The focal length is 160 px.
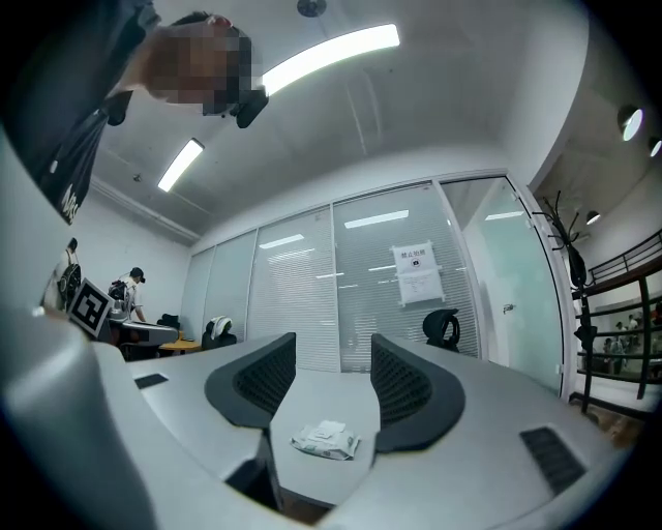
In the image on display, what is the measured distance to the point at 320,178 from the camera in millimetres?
1856

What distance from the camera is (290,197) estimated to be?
194.9 cm

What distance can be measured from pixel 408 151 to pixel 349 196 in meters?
0.91

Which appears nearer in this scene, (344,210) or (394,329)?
(394,329)

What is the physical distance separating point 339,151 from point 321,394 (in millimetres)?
2543

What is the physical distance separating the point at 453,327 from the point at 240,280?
212.7 cm

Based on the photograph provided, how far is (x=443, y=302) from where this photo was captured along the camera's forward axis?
0.99 metres

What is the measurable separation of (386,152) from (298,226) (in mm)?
1371

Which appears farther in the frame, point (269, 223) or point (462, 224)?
point (269, 223)

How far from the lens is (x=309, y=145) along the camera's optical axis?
2083 millimetres

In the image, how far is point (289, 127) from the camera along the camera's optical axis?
1.82 metres

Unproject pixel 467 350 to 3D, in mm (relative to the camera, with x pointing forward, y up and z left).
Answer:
(822, -628, -950)

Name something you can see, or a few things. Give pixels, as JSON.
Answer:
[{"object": "pack", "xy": [324, 439]}]

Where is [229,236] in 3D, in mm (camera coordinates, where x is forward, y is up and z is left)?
(2244, 404, 1663)

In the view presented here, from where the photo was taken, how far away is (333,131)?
1.91m

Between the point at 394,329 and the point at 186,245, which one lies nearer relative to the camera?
the point at 394,329

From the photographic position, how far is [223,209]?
2652 millimetres

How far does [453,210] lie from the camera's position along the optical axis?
3.828 ft
